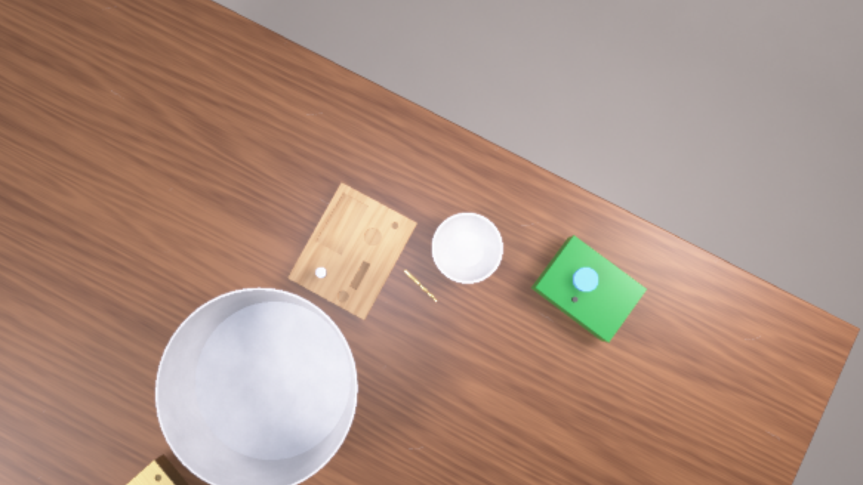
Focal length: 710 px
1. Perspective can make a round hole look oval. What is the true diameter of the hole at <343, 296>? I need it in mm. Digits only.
16
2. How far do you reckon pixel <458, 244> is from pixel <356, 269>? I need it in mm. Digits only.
148
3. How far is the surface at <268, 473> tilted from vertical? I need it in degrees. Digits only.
9
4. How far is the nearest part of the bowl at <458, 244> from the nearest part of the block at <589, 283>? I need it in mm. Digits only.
58
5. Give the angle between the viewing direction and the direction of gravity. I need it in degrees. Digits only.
5
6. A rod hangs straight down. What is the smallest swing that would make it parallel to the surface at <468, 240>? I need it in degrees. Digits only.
89
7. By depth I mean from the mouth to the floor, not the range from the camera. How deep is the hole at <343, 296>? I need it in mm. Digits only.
8
